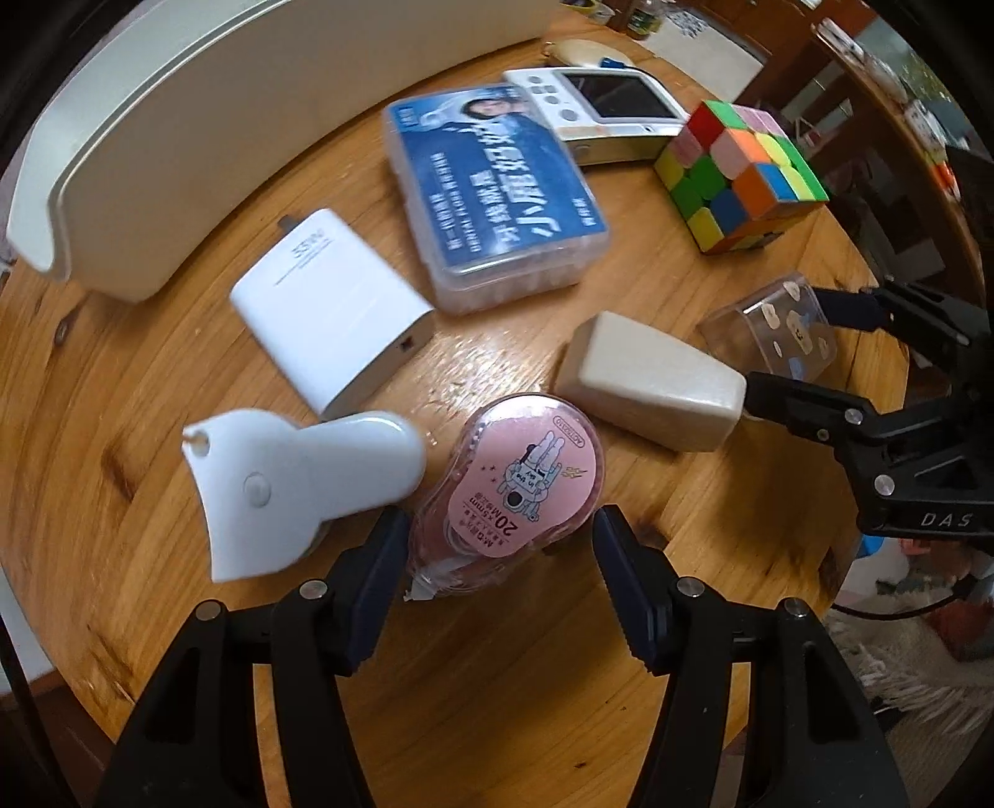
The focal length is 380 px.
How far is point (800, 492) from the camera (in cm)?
14.1
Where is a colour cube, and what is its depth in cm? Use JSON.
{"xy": [737, 178], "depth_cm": 10.5}
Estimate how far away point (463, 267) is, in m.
0.098
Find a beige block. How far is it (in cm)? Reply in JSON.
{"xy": [629, 374], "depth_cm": 9.7}
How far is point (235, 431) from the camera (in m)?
0.097
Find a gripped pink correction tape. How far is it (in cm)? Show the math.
Location: (522, 481)
Edge pixels: (459, 592), (566, 402)
Apparent size = √((566 − 459)² + (592 − 402)²) = 218 px
True size ≈ 6.4 cm
Distance = focal length × true size / apparent size = 380 × 6.4 / 218 = 11.2 cm
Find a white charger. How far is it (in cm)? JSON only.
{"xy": [326, 307], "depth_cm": 9.8}
